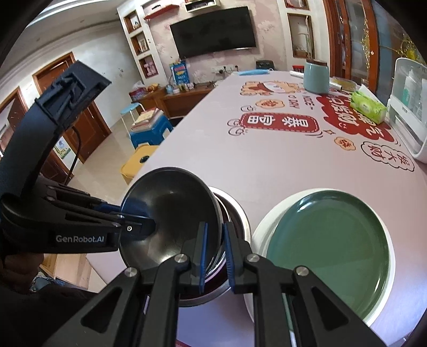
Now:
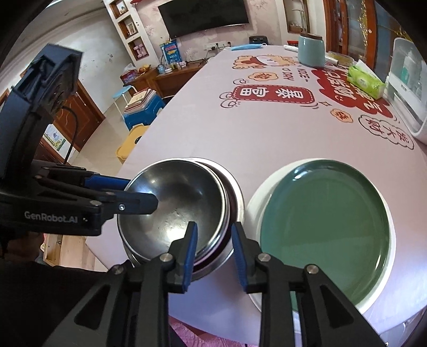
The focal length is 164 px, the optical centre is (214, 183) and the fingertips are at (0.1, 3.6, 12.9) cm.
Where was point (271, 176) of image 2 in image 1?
[276, 206]
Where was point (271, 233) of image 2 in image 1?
[275, 258]
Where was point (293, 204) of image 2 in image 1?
[297, 233]
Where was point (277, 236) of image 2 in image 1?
[281, 262]
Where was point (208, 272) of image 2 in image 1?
[211, 299]
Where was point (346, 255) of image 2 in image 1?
[346, 279]
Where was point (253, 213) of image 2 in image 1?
[259, 241]
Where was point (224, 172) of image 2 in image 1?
[230, 200]
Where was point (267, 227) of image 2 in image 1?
[272, 254]
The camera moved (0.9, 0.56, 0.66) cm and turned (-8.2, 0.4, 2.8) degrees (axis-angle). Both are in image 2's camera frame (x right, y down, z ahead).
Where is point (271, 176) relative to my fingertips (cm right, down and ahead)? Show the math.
Match in image 1: (276, 206)
Lens distortion: small
Corrected for the turn = (276, 206) rotated by (8.2, -0.4, -2.8) degrees = (275, 179)
Parallax in x = 275 − 271 = 4 px, too small to triangulate
Depth ≈ 20.3 cm
Right of the camera ≈ 7.3 cm
Down from the camera ≈ -0.9 cm
Offset = (right, down, depth) − fingertips = (7.3, -0.9, 20.3) − (0.1, 3.6, 12.9) = (7.2, -4.5, 7.4) cm
Between the fingers? no
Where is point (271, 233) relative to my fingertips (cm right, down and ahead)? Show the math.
Match in image 1: (275, 258)
Lens distortion: too large to triangulate
Depth ≈ 15.4 cm
Right of the camera ≈ 5.8 cm
Down from the camera ≈ 5.0 cm
Offset = (right, down, depth) − fingertips = (5.8, 5.0, 15.4) − (0.1, 3.6, 12.9) = (5.7, 1.4, 2.5) cm
Between the fingers? no
